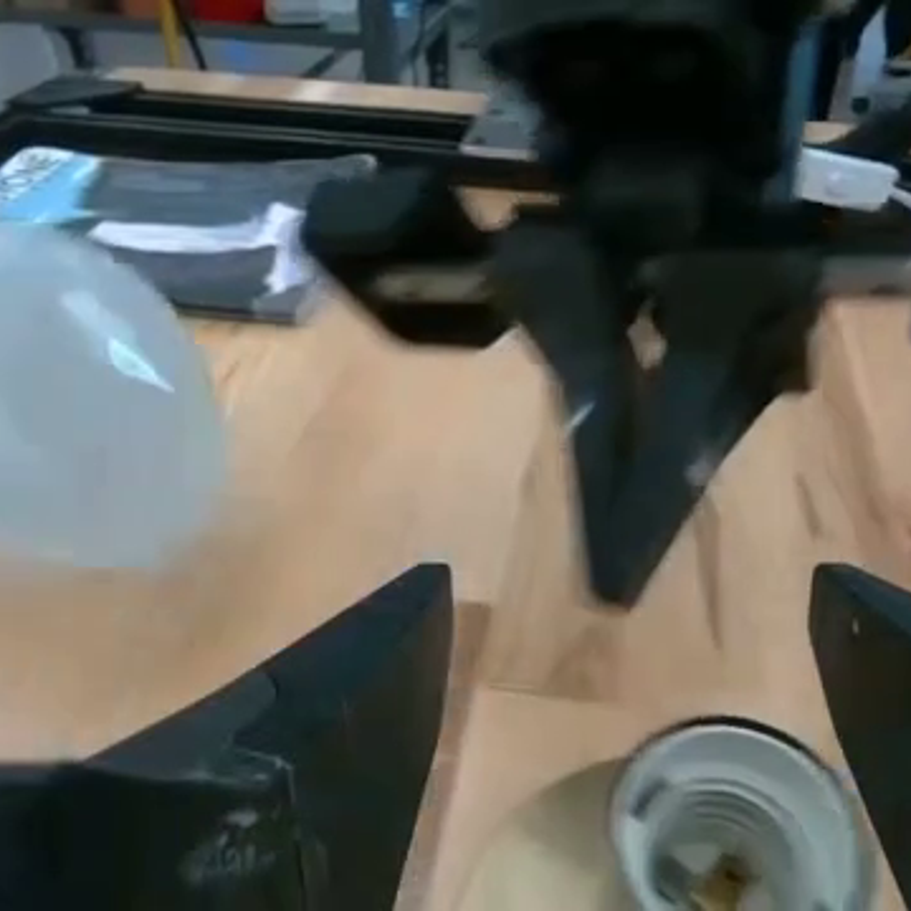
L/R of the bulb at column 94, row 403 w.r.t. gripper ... Left
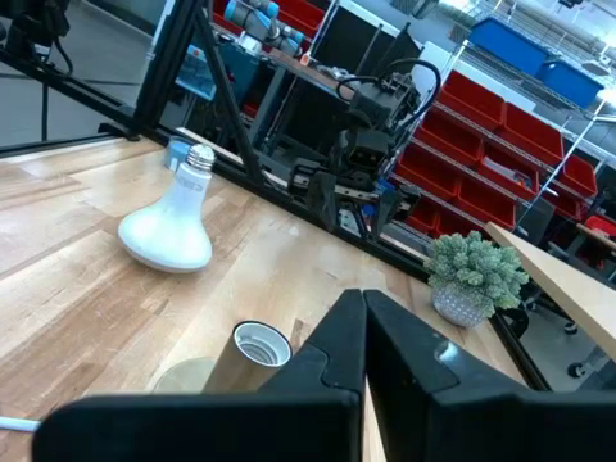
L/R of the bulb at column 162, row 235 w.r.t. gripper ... Left
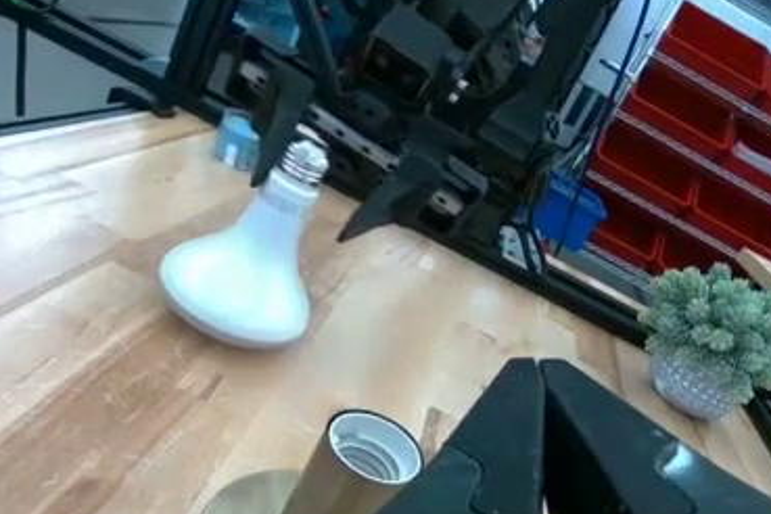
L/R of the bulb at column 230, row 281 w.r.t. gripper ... Left
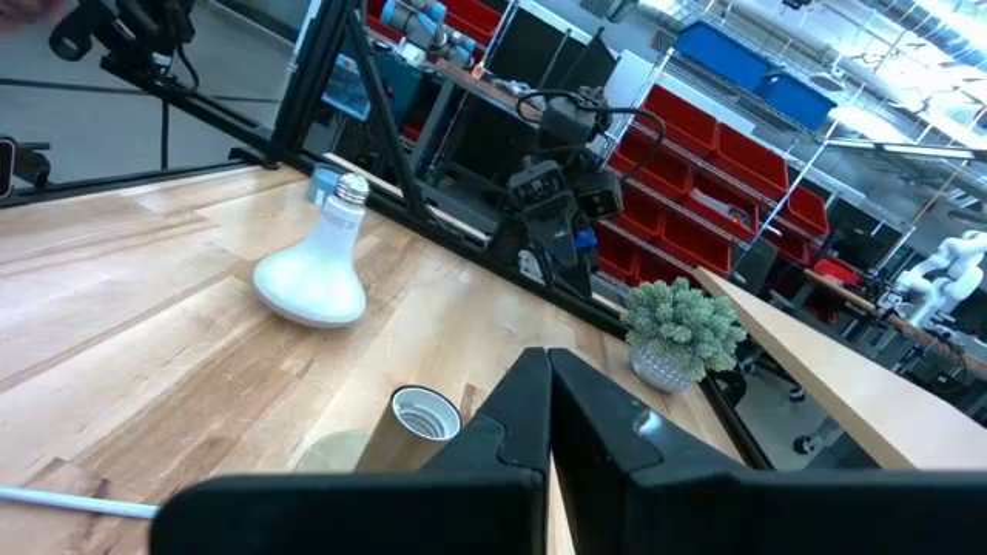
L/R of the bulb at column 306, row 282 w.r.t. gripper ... Left
